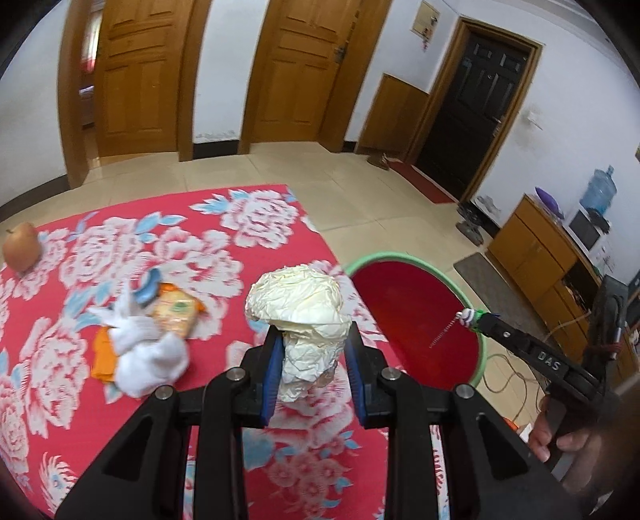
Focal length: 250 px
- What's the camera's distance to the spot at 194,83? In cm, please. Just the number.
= 108
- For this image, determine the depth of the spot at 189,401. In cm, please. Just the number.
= 6
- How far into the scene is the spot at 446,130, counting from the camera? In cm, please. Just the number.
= 212
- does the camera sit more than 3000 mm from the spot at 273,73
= no
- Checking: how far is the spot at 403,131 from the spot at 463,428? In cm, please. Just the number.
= 282
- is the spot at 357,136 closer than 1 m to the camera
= no
